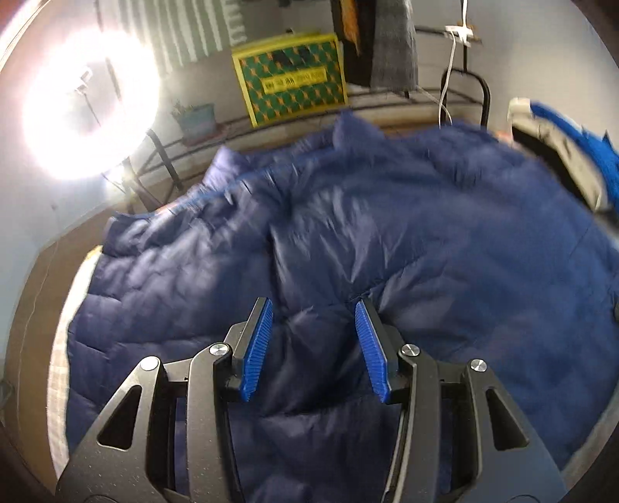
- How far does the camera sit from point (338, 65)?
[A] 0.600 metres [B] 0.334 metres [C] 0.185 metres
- A
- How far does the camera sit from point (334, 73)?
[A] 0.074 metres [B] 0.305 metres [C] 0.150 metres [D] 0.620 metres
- D
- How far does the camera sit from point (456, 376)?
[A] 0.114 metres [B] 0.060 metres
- B
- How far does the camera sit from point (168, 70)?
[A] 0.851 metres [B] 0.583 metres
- B
